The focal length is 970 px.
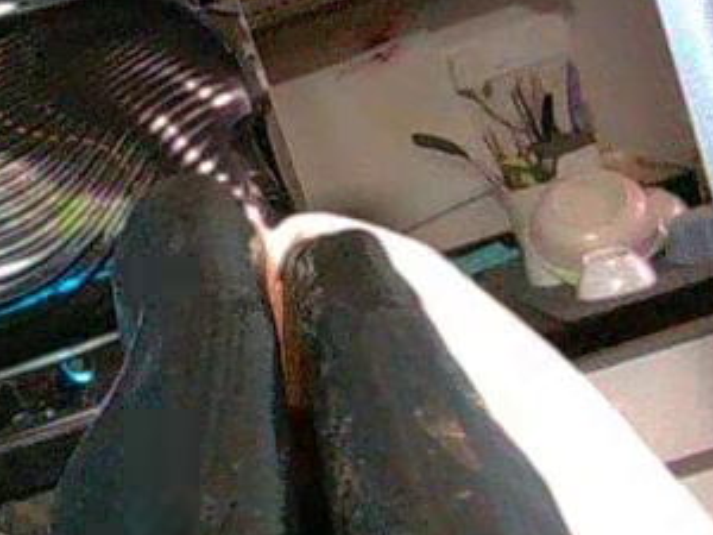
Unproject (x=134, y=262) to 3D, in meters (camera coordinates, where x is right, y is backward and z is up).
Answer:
(-0.020, -0.086, 0.000)

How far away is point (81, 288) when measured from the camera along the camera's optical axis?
720mm

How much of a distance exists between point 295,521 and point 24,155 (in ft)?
2.248

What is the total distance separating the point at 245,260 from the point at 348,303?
0.011m

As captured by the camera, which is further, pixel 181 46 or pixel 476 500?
pixel 181 46

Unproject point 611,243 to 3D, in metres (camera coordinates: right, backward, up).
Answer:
(0.258, -1.047, 0.027)

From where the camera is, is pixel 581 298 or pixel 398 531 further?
pixel 581 298

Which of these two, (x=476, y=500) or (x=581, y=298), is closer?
(x=476, y=500)

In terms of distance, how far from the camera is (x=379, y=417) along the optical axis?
66mm

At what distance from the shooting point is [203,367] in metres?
0.066

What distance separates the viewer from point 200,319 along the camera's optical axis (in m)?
0.071

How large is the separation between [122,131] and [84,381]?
0.210m

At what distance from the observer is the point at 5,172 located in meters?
0.691

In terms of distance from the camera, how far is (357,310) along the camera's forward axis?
2.98 inches

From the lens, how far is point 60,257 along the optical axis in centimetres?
70.7

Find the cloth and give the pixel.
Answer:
(581, 481)

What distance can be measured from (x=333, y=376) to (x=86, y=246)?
66.8 centimetres

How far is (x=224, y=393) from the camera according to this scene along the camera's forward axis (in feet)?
0.212
